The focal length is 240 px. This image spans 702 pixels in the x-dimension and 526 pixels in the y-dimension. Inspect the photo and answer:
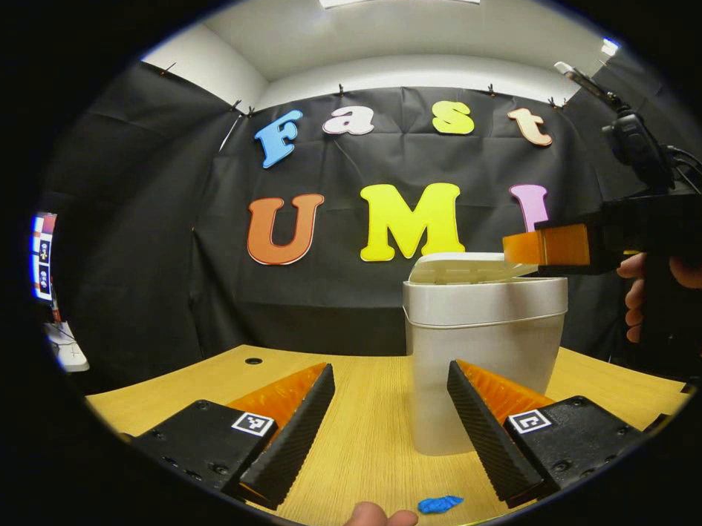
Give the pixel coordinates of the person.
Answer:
[379,518]

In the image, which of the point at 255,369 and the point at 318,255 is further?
the point at 318,255

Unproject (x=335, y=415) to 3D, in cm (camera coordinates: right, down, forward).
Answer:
(-4.1, 29.4, 32.9)

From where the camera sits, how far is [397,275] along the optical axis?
0.707m

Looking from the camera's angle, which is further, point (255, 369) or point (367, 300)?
point (367, 300)

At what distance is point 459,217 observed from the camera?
2.329ft

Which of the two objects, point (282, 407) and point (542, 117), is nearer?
point (282, 407)

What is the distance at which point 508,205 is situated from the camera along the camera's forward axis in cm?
66.6

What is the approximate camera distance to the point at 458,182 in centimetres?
73.1

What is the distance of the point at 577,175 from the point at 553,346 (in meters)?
0.921

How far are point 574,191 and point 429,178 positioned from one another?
59.3 cm

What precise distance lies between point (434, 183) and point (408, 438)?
0.803 metres

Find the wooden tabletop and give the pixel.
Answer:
(368, 439)

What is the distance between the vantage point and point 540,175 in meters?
0.647

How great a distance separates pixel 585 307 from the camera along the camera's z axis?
506mm

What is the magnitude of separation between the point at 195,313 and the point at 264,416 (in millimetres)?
890

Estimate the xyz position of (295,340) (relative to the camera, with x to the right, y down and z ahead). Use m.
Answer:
(-0.191, 0.282, 0.727)

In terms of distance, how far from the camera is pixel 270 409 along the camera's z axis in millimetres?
86

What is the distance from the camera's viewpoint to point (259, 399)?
0.093 meters
